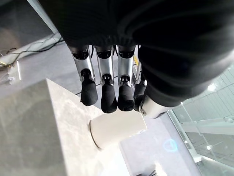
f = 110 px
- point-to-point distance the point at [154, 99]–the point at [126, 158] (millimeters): 583
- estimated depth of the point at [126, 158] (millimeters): 582
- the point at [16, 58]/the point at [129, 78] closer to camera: point at [129, 78]
